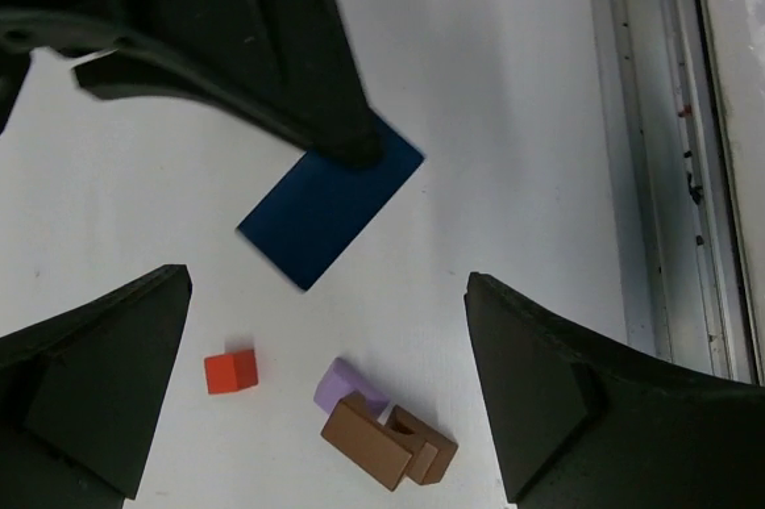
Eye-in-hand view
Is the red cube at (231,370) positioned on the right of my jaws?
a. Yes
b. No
b
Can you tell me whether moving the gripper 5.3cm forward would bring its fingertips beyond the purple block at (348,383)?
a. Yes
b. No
b
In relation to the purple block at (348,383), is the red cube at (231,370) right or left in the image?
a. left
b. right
a
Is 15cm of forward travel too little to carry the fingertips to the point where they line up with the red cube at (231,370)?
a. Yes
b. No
b
